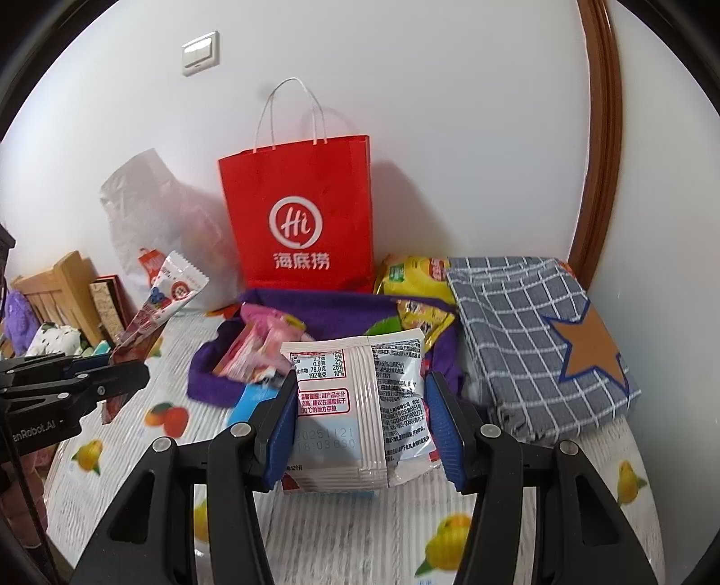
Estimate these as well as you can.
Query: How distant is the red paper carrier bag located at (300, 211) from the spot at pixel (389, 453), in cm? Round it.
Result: around 36 cm
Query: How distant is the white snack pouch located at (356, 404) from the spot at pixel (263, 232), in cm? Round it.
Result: around 38 cm
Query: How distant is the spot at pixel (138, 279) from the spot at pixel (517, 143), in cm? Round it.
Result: around 78 cm
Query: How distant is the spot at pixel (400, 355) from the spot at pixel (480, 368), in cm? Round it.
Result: around 24 cm
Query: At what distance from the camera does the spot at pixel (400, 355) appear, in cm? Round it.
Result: around 12 cm
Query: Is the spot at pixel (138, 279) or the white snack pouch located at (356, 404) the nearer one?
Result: the white snack pouch located at (356, 404)
